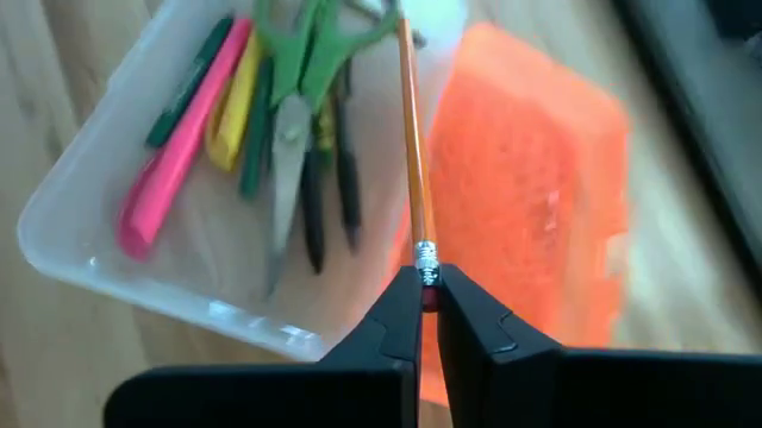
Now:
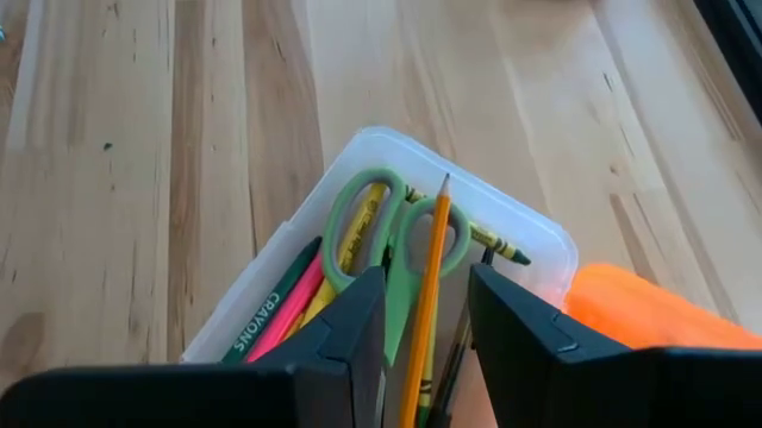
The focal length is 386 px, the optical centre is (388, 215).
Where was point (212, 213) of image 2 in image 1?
out of view
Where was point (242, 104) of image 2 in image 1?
out of view
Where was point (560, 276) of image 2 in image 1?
[450, 35]
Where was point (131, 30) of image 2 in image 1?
out of view
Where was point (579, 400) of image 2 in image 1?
on the gripper
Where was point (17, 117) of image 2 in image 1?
out of view
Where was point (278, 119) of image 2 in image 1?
out of view
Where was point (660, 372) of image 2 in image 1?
on the gripper
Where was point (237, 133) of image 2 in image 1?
out of view
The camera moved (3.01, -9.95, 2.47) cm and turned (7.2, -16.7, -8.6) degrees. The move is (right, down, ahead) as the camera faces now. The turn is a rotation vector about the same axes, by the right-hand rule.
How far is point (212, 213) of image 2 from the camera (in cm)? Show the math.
Match in image 1: out of view, so can't triangulate
Depth by eye ≈ 21.6 cm
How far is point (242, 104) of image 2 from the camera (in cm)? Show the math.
Match in image 1: out of view, so can't triangulate
Depth by eye ≈ 24.1 cm
